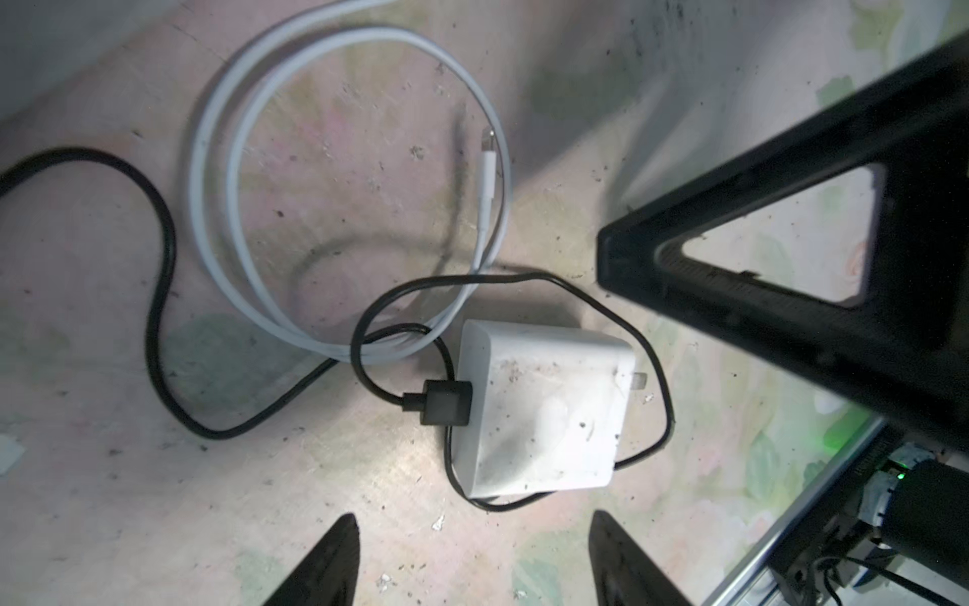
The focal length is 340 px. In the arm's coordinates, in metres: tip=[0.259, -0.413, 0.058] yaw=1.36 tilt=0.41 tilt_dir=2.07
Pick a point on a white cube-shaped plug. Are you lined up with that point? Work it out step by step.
White cube-shaped plug: at (550, 377)
Going straight down, the gripper lands at: (453, 471)
Gap right in the picture ≈ 0.029 m
Gap up in the picture ≈ 0.031 m
Picture right, in the arm's axes = (cos(yaw), sin(yaw)) = (cos(1.36), sin(1.36)) = (0.209, 0.978)
Picture up, in the arm's axes = (-sin(yaw), cos(yaw)) = (-0.978, 0.209)
Move = gap right × picture right + gap up × picture up = 0.029 × (0.209, 0.978) + 0.031 × (-0.978, 0.209) = (-0.024, 0.035) m
Target = tip + move = (0.259, -0.413) + (-0.024, 0.035) = (0.235, -0.378) m
Distance to move = √((-0.024)² + 0.035²) = 0.042 m
Lined up (within 0.02 m)? 0.042 ≥ 0.02, so no
